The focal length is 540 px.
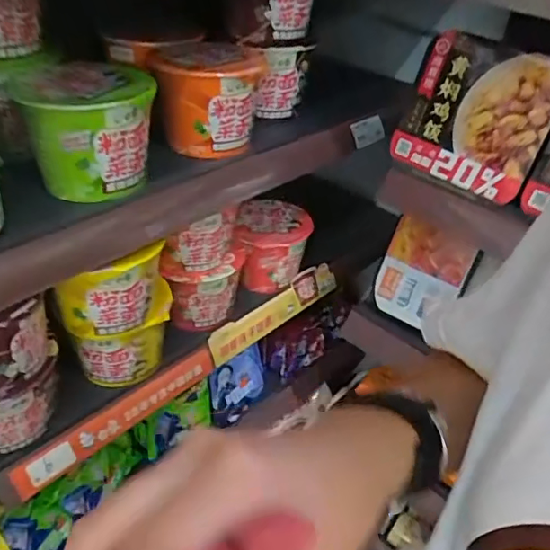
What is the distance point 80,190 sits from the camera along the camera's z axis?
0.577 metres

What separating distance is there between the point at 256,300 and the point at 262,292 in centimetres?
2.1

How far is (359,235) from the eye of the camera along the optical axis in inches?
42.77

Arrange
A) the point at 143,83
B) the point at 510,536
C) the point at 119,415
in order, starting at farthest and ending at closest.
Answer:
the point at 119,415, the point at 143,83, the point at 510,536

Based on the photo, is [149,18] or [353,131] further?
[353,131]

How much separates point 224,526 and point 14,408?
0.504 m

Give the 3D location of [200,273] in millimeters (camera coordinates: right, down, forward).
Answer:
(-104, -2, 756)

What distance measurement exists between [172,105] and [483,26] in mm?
500

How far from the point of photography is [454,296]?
81.0 cm

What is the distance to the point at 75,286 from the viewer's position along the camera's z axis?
588 millimetres

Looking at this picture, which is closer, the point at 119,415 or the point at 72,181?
the point at 72,181

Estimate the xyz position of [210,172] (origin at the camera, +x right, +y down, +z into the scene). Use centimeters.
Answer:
(-7.7, -12.4, 64.8)

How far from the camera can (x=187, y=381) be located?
79.9cm

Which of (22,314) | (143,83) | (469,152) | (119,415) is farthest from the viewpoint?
(119,415)

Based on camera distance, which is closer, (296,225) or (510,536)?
(510,536)

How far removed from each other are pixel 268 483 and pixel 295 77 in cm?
69.3

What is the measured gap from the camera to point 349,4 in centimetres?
76.9

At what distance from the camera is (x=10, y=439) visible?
62.6 cm

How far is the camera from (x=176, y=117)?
2.177ft

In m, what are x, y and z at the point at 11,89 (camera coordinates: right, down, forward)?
(-0.288, -0.203, 0.589)

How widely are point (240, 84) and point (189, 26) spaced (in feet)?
0.401

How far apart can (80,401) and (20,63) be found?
501 millimetres

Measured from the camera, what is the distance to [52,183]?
571mm
